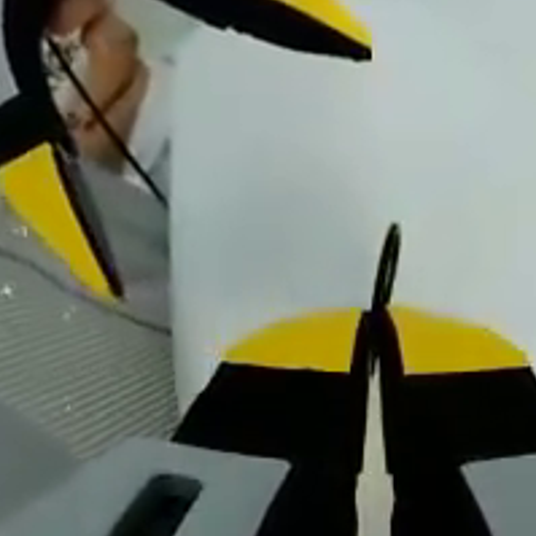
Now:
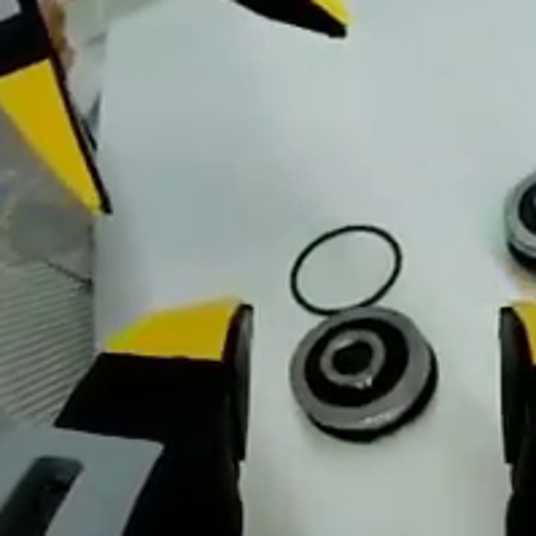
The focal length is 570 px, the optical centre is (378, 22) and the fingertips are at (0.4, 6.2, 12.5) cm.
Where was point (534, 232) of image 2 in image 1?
out of view
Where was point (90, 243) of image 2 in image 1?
[166, 291]
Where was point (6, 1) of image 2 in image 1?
[4, 81]
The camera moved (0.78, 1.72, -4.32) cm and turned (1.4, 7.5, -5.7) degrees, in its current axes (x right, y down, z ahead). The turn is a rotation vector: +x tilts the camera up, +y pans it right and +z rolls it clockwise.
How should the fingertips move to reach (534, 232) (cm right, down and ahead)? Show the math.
In image 1: out of view, so can't triangulate
Depth ~ 16.6 cm
Right of the camera ~ 4.9 cm
Down from the camera ~ 6.6 cm
From the fingertips = (right, down, depth) - fingertips = (4.9, 6.6, 16.6) - (0.4, 6.2, 12.5) = (4.5, 0.4, 4.1) cm
Between the fingers? no
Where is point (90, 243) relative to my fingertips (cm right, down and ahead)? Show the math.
In image 1: (166, 291)
Lens distortion: too large to triangulate
Depth ~ 25.4 cm
Right of the camera ~ -15.0 cm
Down from the camera ~ 11.5 cm
From the fingertips = (right, down, depth) - fingertips = (-15.0, 11.5, 25.4) - (0.4, 6.2, 12.5) = (-15.4, 5.3, 12.9) cm
Between the fingers? no
